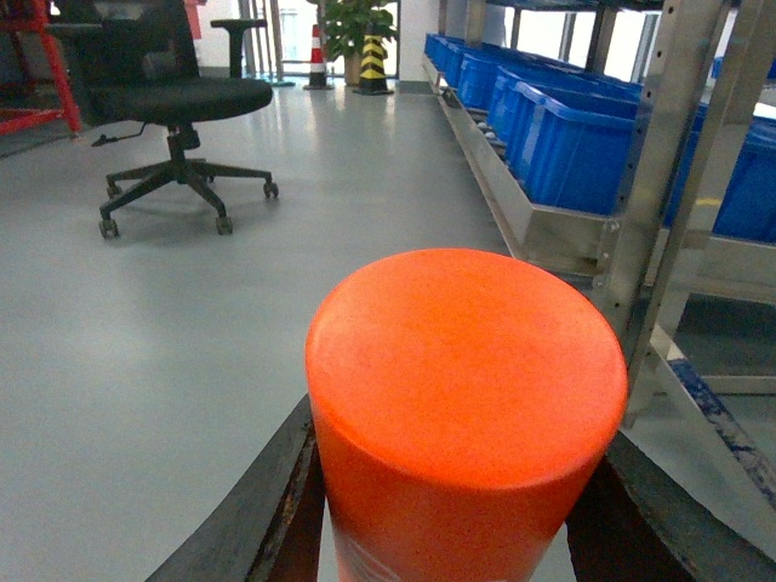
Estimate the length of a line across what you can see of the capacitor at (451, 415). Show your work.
Actual span ≈ 4.1 cm
Edge pixels: (312, 415), (622, 415)
Span in the image = 622 - 312 = 310 px
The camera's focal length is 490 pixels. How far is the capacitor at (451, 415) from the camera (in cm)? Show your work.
Depth = focal length × actual span / span in the image = 490 × 4.1 / 310 = 6.5 cm
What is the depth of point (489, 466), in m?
0.057
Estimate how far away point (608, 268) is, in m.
0.777
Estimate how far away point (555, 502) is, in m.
0.063
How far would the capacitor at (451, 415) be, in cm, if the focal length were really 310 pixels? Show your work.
Depth = focal length × actual span / span in the image = 310 × 4.1 / 310 = 4.1 cm
